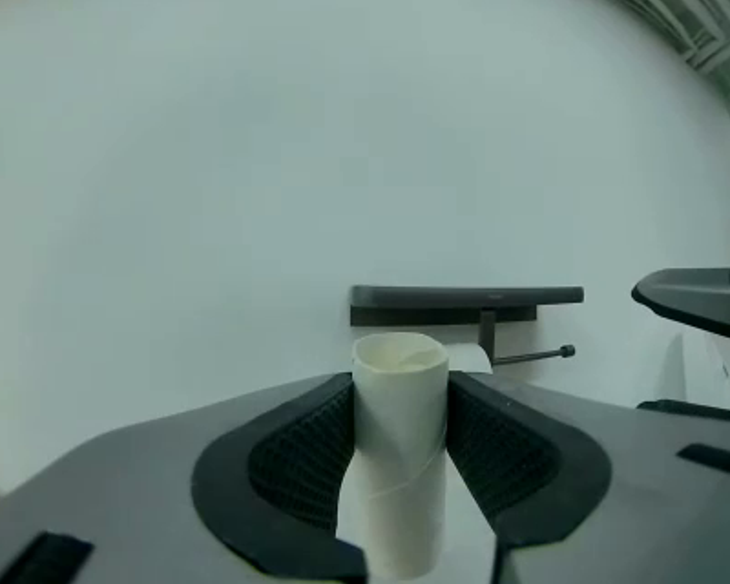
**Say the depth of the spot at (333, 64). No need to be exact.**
15 inches

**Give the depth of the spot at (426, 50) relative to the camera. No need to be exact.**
16 inches

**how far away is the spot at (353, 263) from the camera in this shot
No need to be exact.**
14 inches

